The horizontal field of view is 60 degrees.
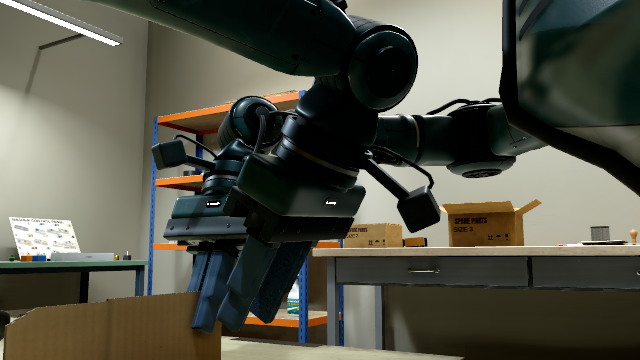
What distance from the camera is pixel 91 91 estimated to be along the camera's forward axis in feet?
13.35

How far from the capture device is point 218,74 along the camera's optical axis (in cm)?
413.8

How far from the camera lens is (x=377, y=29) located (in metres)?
0.37

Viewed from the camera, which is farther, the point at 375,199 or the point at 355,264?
the point at 375,199

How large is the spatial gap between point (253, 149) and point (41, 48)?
3712mm

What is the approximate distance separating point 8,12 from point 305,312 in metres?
2.67

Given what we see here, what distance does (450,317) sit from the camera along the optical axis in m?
3.07

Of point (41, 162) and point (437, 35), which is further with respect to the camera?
point (41, 162)

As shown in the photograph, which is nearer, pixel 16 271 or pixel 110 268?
pixel 16 271

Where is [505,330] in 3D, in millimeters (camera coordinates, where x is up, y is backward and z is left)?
(-786, -2915, -968)

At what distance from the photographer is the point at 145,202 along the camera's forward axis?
437.3 cm

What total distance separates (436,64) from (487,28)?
340 millimetres

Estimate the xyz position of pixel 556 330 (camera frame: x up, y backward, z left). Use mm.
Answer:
(-753, -2792, -1183)

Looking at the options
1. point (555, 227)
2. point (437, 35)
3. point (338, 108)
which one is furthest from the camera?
point (437, 35)

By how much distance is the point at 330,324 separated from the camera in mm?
2705

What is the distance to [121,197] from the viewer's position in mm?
4234

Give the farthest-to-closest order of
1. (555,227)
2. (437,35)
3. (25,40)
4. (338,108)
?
(25,40)
(437,35)
(555,227)
(338,108)

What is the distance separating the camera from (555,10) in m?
0.22

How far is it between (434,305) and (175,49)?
2.79 meters

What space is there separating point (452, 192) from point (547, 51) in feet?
9.81

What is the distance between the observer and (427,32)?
332.9 cm

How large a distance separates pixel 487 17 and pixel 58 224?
2.96m

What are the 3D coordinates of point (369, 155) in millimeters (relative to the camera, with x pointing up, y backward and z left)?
(18, -402, -36)
